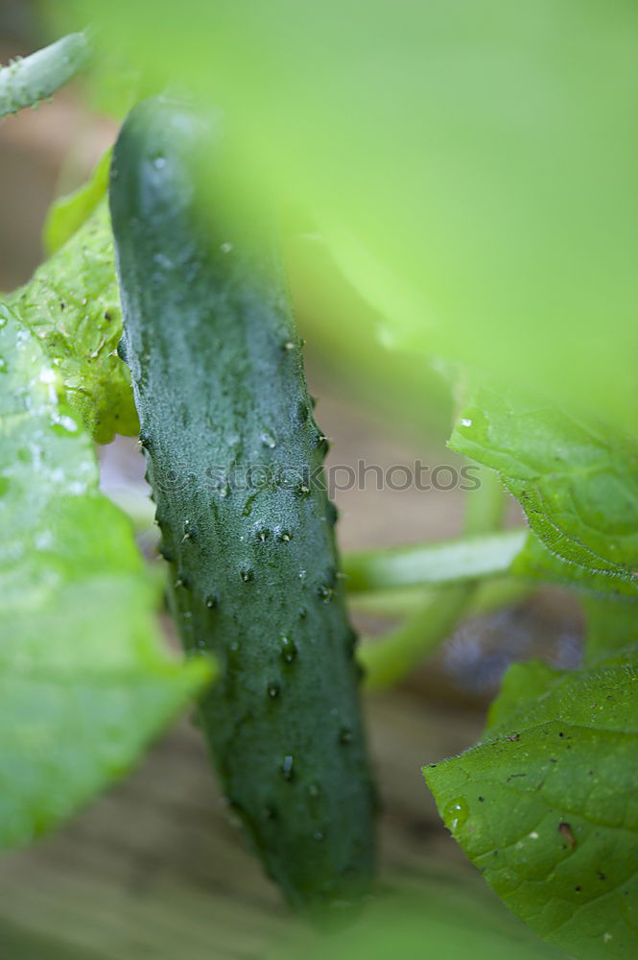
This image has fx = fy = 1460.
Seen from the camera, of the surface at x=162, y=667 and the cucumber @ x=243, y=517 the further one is the cucumber @ x=243, y=517.
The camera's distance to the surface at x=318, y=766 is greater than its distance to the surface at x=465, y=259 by 127 millimeters.
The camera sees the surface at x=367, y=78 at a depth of 225 millimeters.
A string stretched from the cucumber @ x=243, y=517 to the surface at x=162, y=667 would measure 96 millimeters.
